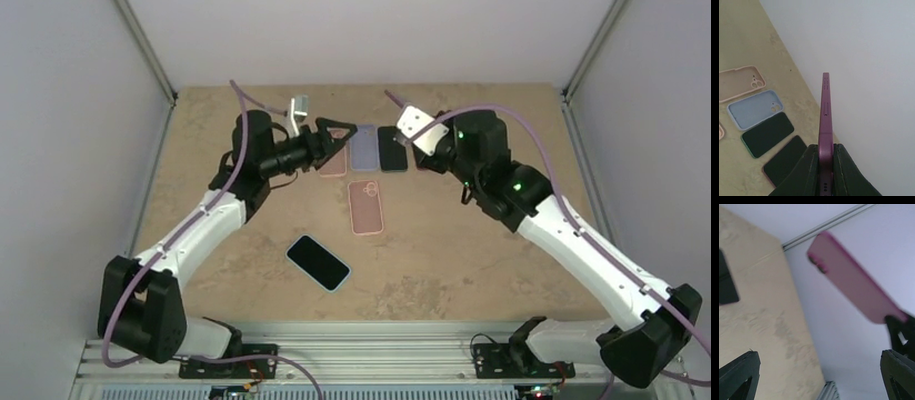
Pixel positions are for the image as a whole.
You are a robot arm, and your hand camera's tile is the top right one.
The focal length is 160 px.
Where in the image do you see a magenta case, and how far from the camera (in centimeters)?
(826,110), 10.9 centimeters

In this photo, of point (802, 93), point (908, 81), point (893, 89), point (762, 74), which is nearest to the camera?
point (908, 81)

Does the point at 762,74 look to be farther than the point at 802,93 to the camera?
No

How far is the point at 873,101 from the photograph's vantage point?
502 mm

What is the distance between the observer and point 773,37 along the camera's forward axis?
61.9 centimetres

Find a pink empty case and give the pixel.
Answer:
(733, 83)

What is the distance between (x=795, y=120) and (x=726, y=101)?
204 millimetres

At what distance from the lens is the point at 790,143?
465 mm

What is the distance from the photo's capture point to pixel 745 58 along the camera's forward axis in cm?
49.2

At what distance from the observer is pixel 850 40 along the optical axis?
1.592ft

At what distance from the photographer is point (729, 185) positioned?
1.099 feet

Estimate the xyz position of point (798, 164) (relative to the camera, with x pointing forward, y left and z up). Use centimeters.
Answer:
(6.9, 0.8, -2.9)

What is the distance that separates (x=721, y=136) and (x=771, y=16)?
0.49 meters

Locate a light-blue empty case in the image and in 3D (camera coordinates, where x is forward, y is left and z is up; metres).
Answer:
(755, 109), at (0.441, 0.167, -0.031)

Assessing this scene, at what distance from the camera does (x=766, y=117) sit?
45.3 centimetres

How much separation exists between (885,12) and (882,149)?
424mm

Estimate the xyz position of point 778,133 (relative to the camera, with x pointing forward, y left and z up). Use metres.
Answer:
(0.453, 0.108, -0.099)

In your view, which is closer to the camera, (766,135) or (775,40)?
(766,135)

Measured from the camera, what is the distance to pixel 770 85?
0.51 metres

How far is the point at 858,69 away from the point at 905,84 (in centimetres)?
14.3
